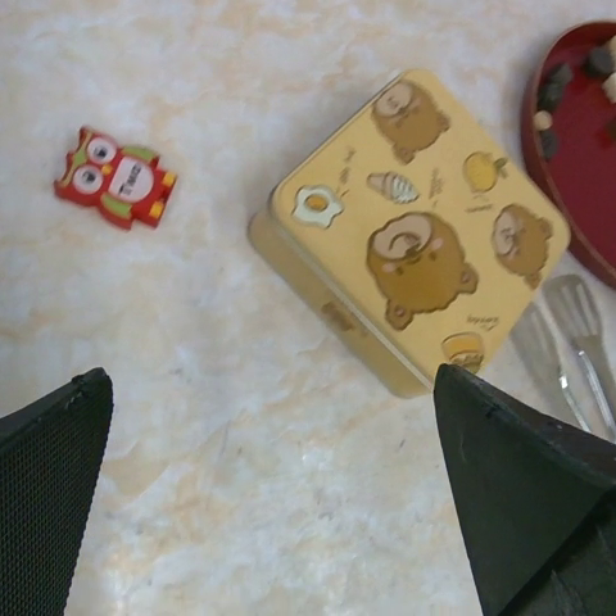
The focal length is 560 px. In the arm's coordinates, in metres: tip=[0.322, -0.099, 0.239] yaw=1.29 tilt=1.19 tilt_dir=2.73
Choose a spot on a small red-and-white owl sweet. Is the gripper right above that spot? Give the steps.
Small red-and-white owl sweet: at (116, 177)
Going straight down, the gripper lands at: (164, 436)
Error right in the image ≈ -0.044 m
Error up in the image ≈ 0.162 m
Image right, in the arm's axes = (cos(yaw), sin(yaw)) = (cos(1.29), sin(1.29)) = (0.277, 0.961)
Image up, in the arm's axes = (-sin(yaw), cos(yaw)) = (-0.961, 0.277)
Move = error right · image right + error up · image up = -0.044 · (0.277, 0.961) + 0.162 · (-0.961, 0.277) = (-0.168, 0.003) m
New position = tip + move = (0.322, -0.099) + (-0.168, 0.003) = (0.154, -0.096) m
Distance to move = √((-0.168)² + 0.003²) = 0.168 m
Lined up (within 0.02 m)? 0.168 ≥ 0.02, so no
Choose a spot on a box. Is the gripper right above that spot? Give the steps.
Box: at (413, 231)
Going straight down, the gripper lands at: (164, 436)
Error right in the image ≈ 0.151 m
Error up in the image ≈ 0.134 m
Image right, in the arm's axes = (cos(yaw), sin(yaw)) = (cos(1.29), sin(1.29)) = (0.277, 0.961)
Image up, in the arm's axes = (-sin(yaw), cos(yaw)) = (-0.961, 0.277)
Move = error right · image right + error up · image up = 0.151 · (0.277, 0.961) + 0.134 · (-0.961, 0.277) = (-0.087, 0.182) m
New position = tip + move = (0.322, -0.099) + (-0.087, 0.182) = (0.235, 0.083) m
Distance to move = √((-0.087)² + 0.182²) = 0.202 m
Lined up (within 0.02 m)? 0.202 ≥ 0.02, so no
